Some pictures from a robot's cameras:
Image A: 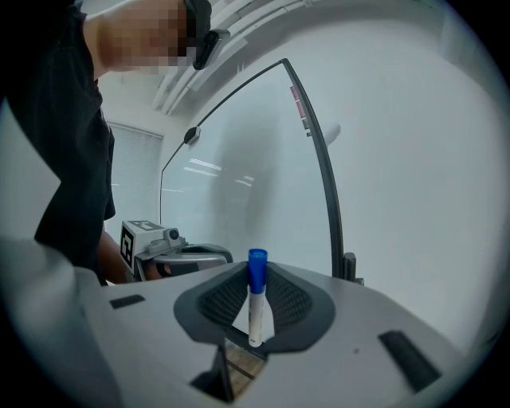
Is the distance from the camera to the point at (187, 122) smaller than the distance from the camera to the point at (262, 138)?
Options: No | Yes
No

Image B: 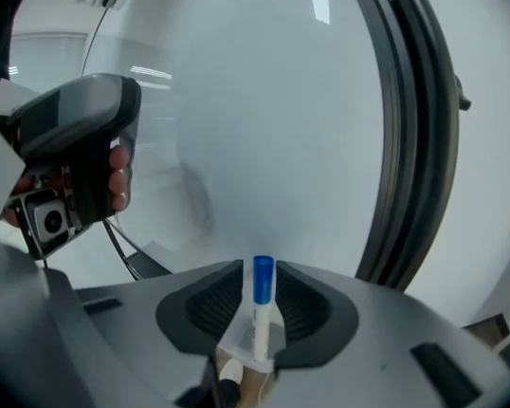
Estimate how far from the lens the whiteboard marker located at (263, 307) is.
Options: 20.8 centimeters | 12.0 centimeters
12.0 centimeters

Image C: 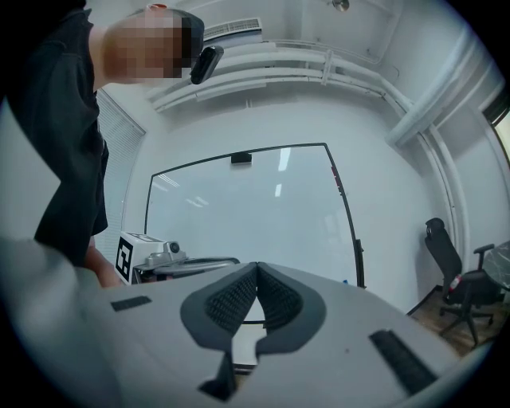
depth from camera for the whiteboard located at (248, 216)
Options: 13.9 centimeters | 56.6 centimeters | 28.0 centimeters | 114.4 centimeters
56.6 centimeters

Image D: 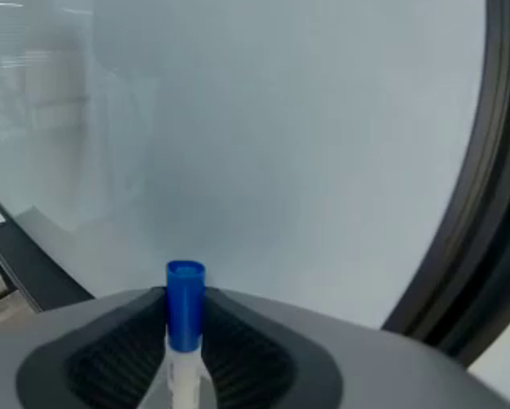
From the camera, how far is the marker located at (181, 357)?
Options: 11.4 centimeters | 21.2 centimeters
11.4 centimeters

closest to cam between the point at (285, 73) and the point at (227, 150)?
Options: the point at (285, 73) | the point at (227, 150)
the point at (285, 73)

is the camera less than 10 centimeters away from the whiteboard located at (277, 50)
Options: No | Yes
Yes

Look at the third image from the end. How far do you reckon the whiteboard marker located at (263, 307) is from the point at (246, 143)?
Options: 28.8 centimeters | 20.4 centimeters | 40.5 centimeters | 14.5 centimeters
14.5 centimeters

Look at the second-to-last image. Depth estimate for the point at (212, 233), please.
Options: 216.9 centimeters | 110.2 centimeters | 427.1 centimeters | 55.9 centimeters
55.9 centimeters

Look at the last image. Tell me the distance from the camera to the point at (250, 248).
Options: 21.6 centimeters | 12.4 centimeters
12.4 centimeters

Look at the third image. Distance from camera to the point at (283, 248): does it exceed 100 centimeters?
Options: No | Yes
No

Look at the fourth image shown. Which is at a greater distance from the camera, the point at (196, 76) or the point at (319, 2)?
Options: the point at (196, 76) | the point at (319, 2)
the point at (196, 76)

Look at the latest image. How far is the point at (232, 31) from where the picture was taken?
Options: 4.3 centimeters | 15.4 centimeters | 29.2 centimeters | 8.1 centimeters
8.1 centimeters

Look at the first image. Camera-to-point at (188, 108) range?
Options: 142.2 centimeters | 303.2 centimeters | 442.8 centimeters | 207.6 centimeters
142.2 centimeters

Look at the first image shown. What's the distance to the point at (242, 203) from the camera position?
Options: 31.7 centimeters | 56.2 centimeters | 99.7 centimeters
31.7 centimeters

